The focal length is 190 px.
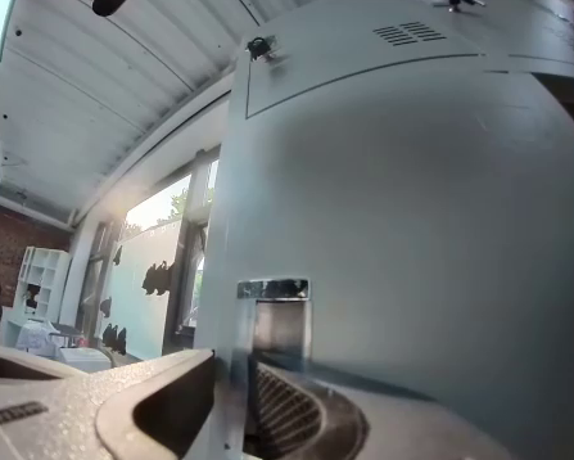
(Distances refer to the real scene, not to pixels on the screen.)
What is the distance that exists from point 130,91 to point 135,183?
40.62 inches

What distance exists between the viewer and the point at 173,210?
1.558 metres

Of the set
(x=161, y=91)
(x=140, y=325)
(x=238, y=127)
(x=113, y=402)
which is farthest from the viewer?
(x=161, y=91)

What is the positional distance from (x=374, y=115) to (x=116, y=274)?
8.302 ft

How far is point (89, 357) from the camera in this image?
0.638 metres

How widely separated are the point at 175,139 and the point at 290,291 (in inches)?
71.30

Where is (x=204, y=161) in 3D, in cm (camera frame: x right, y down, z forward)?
(-68.7, -62.2, 156.7)

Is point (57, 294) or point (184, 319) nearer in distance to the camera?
point (184, 319)

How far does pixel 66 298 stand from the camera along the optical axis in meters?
1.587

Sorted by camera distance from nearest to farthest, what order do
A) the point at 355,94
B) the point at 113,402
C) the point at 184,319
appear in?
the point at 113,402
the point at 355,94
the point at 184,319

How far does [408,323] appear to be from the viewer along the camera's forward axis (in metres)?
0.097

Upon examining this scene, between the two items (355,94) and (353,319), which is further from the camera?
(355,94)

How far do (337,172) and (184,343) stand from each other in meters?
1.188

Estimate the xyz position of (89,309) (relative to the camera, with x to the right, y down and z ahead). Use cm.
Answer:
(-260.0, 100.8, 158.6)

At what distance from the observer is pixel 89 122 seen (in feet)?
3.972

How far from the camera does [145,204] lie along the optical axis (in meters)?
1.896

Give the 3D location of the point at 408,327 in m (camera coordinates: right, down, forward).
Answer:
(0.070, 0.050, 0.096)

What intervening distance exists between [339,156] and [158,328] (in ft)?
4.957

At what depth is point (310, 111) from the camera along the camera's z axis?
0.525 ft

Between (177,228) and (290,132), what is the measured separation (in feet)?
5.063

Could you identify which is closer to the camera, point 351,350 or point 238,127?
point 351,350

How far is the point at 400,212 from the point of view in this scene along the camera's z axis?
12.1cm

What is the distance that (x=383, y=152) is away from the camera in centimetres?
13.5
